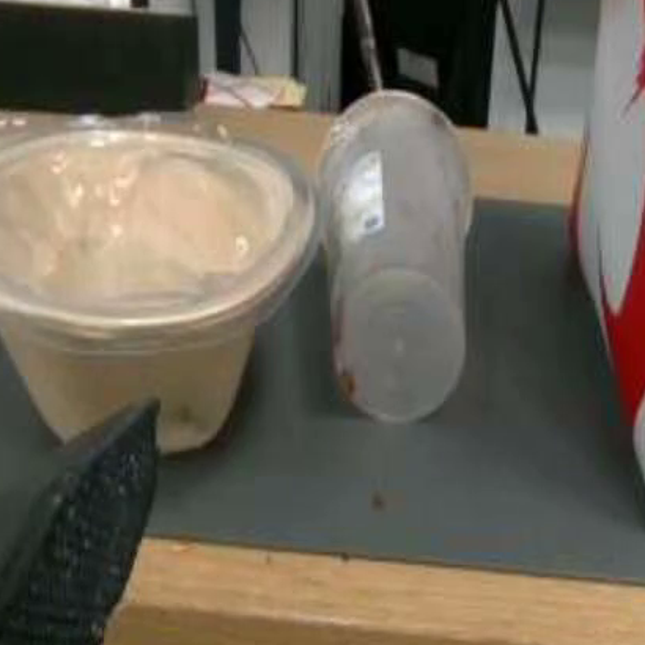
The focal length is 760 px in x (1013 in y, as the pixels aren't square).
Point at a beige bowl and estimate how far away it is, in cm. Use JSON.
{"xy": [125, 257], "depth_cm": 38.2}
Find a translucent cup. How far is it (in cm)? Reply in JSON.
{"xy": [392, 181], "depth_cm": 37.0}
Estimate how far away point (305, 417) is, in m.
0.336
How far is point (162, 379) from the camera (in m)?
0.288
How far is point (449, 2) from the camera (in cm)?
250.7
